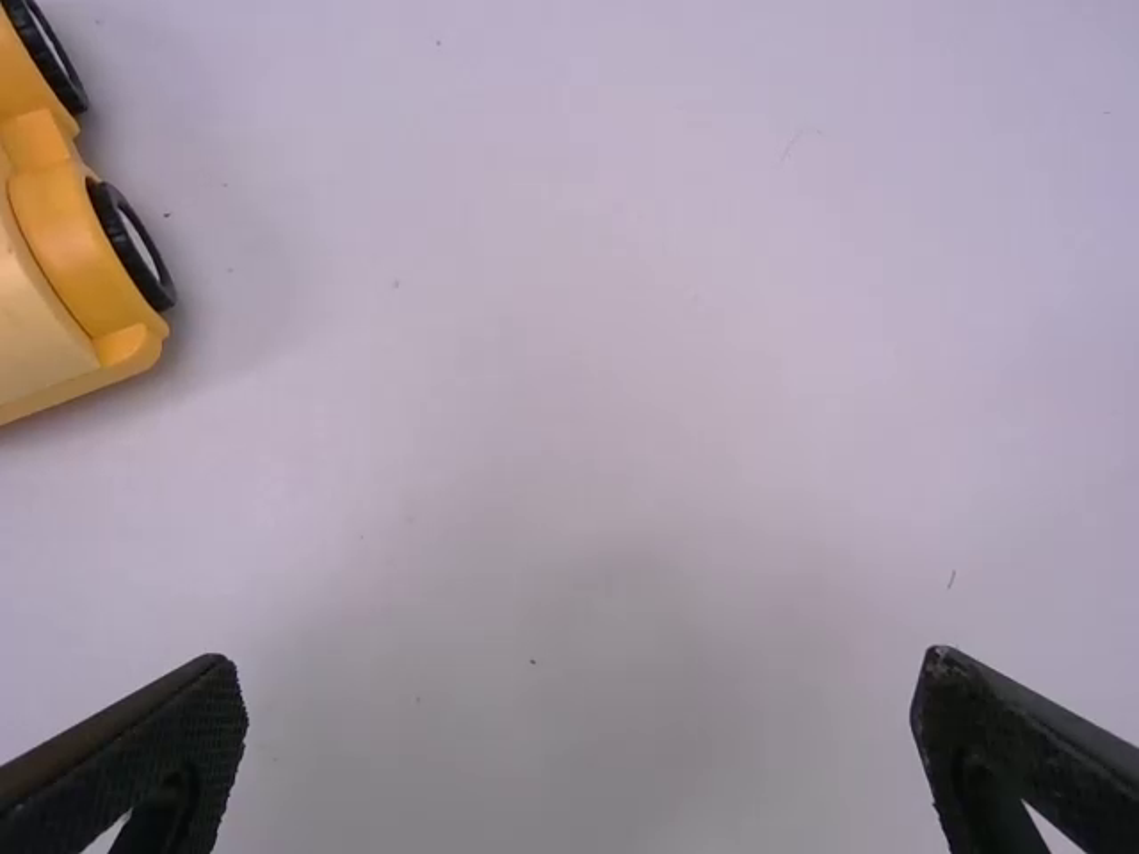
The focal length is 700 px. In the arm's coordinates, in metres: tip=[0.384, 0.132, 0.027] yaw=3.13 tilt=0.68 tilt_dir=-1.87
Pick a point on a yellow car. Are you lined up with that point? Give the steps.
Yellow car: pixel (89, 292)
Going straight down, the gripper lands at: (513, 646)
Offset right in the picture ≈ -0.084 m
Offset up in the picture ≈ 0.068 m
Picture right, in the arm's axes = (cos(yaw), sin(yaw)) = (cos(3.13), sin(3.13)) = (-1.000, 0.012)
Picture up, in the arm's axes = (-sin(yaw), cos(yaw)) = (-0.012, -1.000)
Move = offset right × picture right + offset up × picture up = -0.084 × (-1.000, 0.012) + 0.068 × (-0.012, -1.000) = (0.083, -0.069) m
Goal = tip + move = (0.384, 0.132) + (0.083, -0.069) = (0.467, 0.063) m
Length of the move = √(0.083² + (-0.069)²) = 0.108 m
Lined up (within 0.02 m)? 0.108 ≥ 0.02, so no
